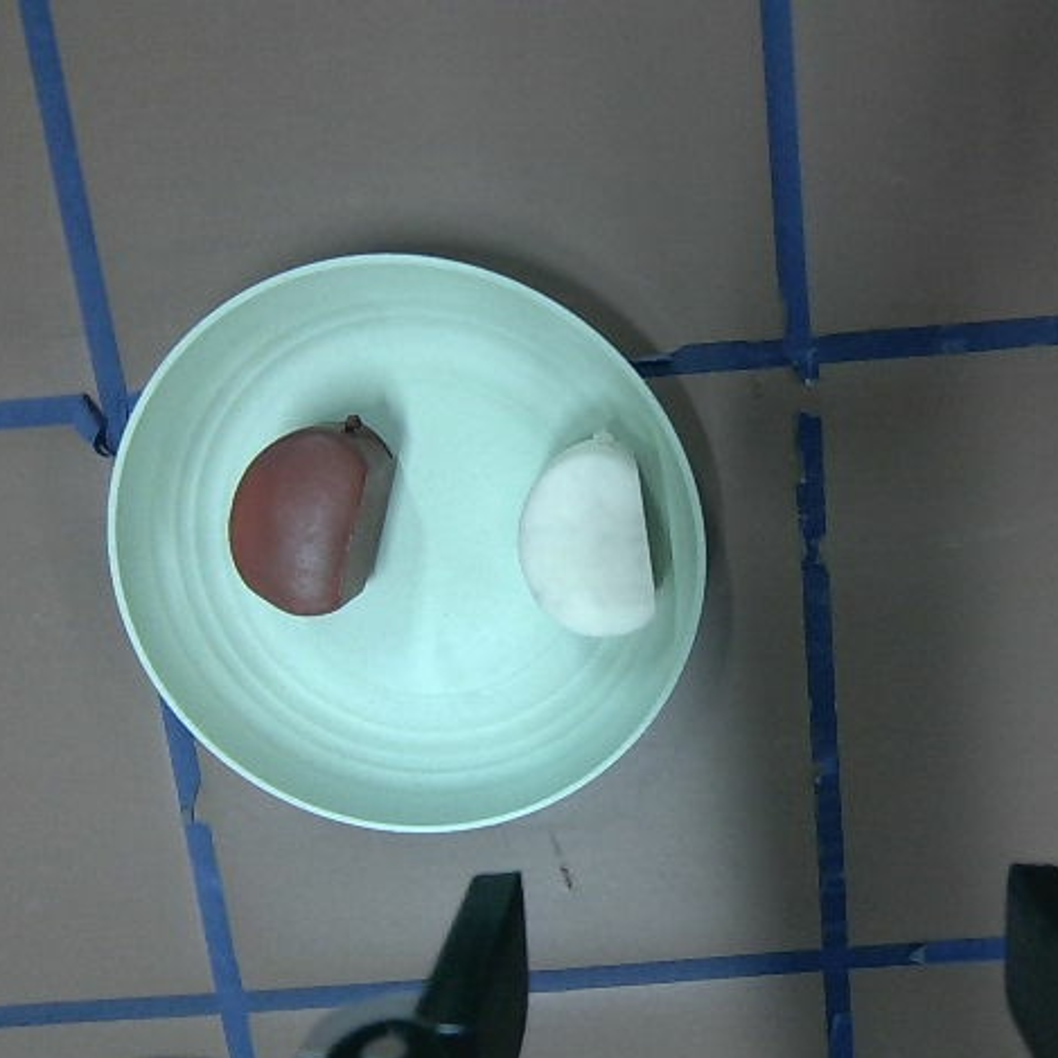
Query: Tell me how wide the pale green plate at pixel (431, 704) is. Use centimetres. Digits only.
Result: 19.7
